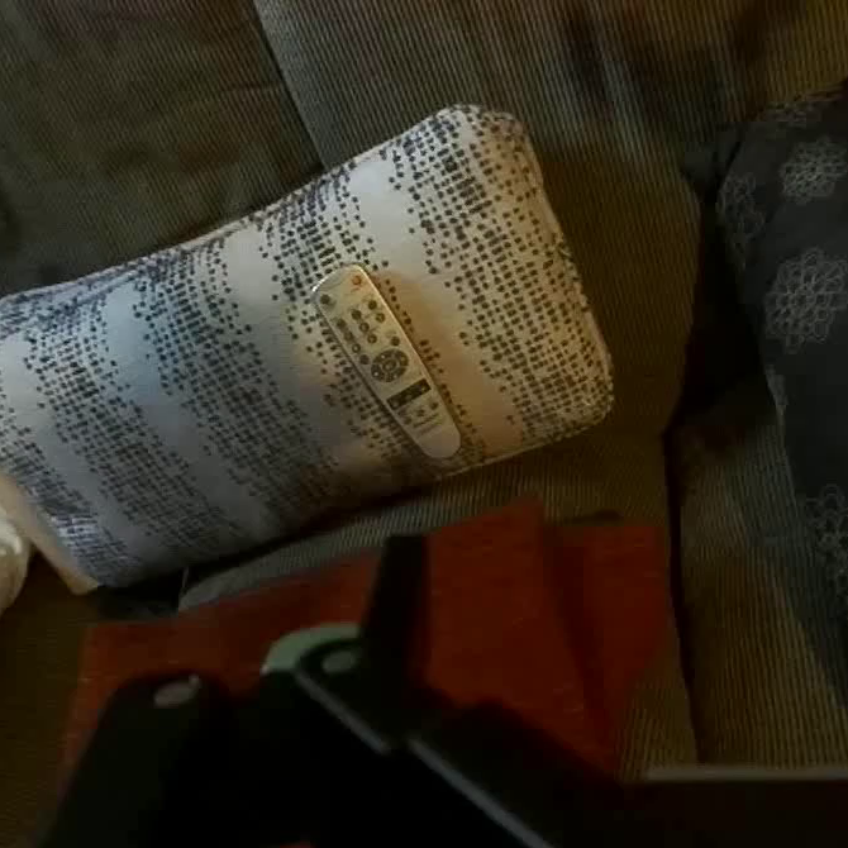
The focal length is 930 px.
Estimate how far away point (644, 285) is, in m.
0.827
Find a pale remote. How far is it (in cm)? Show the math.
Location: (365, 327)
Edge pixels: (329, 274), (451, 455)
Size in the image = √((451 - 329)² + (455 - 274)²) = 218 px
True size ≈ 16.7 cm
Depth = focal length · true size / size in the image = 930 · 16.7 / 218 = 71.2 cm
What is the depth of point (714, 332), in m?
0.849
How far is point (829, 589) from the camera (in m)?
0.703
